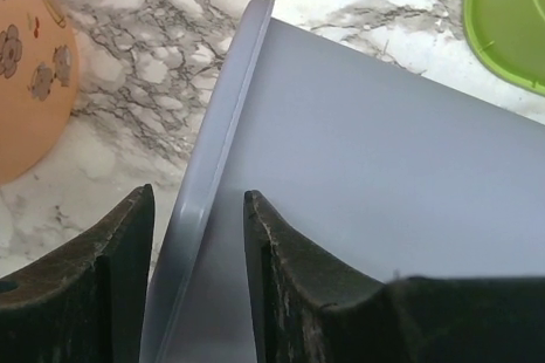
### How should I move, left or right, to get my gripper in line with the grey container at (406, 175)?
right

